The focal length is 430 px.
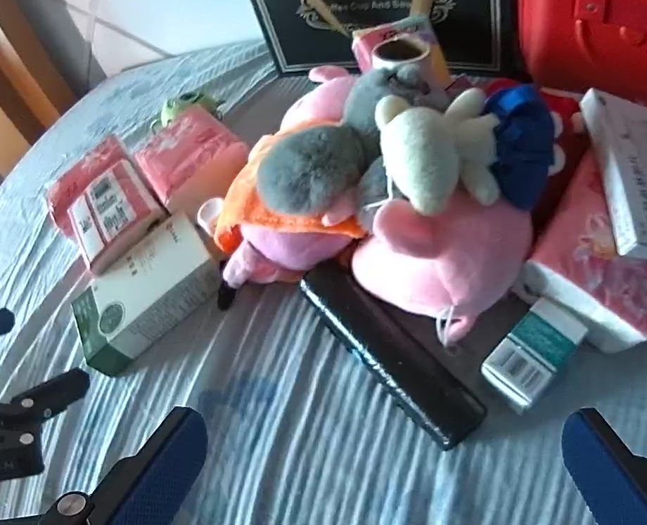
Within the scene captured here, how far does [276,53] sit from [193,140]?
0.579 ft

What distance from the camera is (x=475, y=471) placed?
22.3 cm

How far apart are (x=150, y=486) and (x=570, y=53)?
0.400m

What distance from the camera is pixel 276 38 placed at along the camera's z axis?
464mm

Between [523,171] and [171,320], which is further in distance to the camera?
[171,320]

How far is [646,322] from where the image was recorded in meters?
0.193

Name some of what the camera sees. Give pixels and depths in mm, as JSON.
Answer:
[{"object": "grey plush", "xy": [317, 164], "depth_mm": 249}, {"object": "black gift bag", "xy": [380, 2], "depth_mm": 383}, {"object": "long black case", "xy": [394, 353], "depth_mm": 253}, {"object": "white plush", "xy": [430, 150], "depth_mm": 207}]

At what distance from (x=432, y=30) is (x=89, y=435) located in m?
0.479

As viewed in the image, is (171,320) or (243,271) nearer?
(243,271)

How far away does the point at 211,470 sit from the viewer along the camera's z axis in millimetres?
270

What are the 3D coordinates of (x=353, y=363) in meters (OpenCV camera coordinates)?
(0.019, 0.068, 0.285)

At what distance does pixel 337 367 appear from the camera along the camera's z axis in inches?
11.27

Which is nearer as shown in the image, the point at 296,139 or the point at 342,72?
the point at 296,139

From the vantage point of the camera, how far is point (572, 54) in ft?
0.970

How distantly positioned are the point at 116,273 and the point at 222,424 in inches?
6.54

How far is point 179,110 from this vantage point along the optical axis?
441 millimetres

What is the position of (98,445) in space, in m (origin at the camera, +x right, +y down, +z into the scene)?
(-0.194, 0.147, 0.306)

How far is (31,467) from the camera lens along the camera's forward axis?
0.148m
